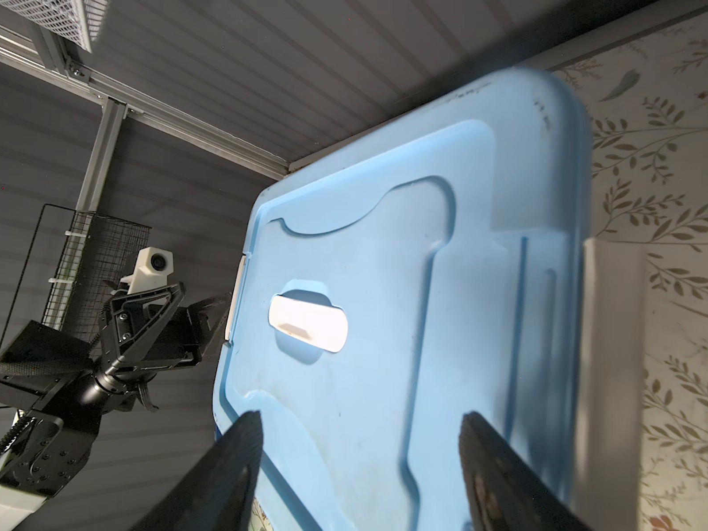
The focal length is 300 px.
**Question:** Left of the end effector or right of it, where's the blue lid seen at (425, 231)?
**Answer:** right

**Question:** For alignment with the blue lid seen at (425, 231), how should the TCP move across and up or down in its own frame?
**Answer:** right 3.2 cm, up 3.5 cm

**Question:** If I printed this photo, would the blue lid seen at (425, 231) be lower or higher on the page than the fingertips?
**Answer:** higher

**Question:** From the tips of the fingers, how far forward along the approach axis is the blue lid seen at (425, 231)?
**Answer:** 6.8 cm

